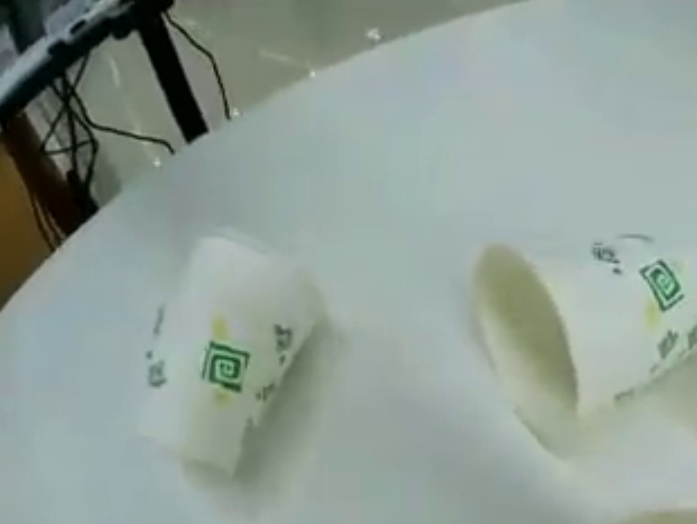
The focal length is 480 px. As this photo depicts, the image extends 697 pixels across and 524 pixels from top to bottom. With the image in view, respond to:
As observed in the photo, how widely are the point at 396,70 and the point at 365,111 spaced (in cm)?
7.6

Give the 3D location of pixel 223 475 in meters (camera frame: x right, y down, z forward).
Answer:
(-0.062, 0.091, 0.196)

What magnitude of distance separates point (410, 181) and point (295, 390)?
0.149 metres

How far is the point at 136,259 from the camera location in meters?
0.322

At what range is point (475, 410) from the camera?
0.183 m

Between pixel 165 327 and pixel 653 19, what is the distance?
613 mm

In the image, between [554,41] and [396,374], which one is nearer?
[396,374]

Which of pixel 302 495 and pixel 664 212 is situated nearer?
pixel 302 495

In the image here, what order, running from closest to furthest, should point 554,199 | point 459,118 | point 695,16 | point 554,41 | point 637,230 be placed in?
point 637,230 < point 554,199 < point 459,118 < point 554,41 < point 695,16

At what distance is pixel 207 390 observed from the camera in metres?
0.168

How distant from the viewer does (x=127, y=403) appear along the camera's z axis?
0.240m

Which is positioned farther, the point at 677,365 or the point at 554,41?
the point at 554,41

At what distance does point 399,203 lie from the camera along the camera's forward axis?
0.924 feet

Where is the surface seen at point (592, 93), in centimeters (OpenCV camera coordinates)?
(18.5, -14.7, 33.2)

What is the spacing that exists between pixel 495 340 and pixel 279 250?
0.457 ft

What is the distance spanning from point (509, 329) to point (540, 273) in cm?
7.5

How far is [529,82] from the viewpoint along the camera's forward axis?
358mm

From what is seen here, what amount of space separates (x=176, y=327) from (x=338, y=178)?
16.9cm

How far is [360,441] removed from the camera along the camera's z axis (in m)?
0.189

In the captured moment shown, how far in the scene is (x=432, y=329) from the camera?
21.6 centimetres

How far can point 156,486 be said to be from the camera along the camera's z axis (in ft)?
0.659

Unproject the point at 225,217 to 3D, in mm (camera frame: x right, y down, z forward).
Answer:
(-86, -33, 320)

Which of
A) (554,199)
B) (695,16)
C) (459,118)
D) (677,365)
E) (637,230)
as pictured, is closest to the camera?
(677,365)
